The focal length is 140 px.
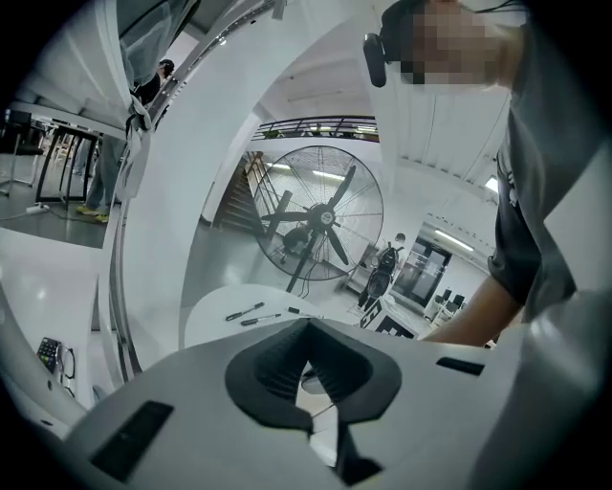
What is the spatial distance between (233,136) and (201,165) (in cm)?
15.0

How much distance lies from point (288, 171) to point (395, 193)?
330.2 cm

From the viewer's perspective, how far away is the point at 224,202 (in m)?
2.21

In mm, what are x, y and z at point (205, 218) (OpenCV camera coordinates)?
(-1690, -445, 2170)

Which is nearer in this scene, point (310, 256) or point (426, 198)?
point (310, 256)

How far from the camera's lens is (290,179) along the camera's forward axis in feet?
2.35

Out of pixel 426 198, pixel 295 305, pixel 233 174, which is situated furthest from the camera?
pixel 426 198

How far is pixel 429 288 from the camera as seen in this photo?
3.52 m

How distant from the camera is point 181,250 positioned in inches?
16.34

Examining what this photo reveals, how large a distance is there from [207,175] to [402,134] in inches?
99.77

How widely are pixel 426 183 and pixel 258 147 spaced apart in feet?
14.68

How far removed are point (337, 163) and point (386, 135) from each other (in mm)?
1684

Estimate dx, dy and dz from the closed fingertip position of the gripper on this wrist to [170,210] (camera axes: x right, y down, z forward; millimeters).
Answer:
(-397, -155, 217)

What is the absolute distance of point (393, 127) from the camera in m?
1.41

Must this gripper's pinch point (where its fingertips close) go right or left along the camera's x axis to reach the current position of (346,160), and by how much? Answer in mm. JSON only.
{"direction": "right", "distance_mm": 227}

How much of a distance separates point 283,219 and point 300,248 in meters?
0.21

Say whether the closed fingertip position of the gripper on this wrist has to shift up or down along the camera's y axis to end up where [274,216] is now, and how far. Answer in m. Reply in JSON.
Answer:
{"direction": "up", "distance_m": 0.204}

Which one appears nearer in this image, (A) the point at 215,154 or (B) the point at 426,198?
(A) the point at 215,154

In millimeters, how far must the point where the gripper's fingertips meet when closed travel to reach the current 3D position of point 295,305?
462

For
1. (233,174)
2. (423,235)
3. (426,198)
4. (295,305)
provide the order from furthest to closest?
1. (423,235)
2. (426,198)
3. (233,174)
4. (295,305)

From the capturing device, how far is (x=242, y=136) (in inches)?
78.08

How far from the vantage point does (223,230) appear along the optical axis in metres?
2.40

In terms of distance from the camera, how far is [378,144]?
87.35 inches

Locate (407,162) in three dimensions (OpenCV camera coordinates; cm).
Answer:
(179.0, -142.6, 197.9)

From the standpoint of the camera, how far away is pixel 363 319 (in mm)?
220

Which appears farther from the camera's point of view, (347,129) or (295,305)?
(347,129)

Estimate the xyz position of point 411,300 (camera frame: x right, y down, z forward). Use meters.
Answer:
(3.252, 1.706, 3.621)
